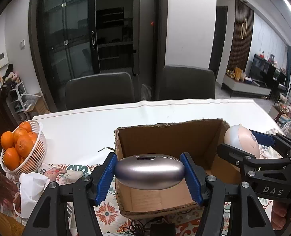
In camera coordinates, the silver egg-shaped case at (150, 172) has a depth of 0.09 metres.
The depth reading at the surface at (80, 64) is 1.18 metres.
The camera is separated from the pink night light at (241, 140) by 0.11 metres.
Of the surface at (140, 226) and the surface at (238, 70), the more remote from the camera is the surface at (238, 70).
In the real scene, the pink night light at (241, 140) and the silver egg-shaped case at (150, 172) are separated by 0.11 metres, point to point.
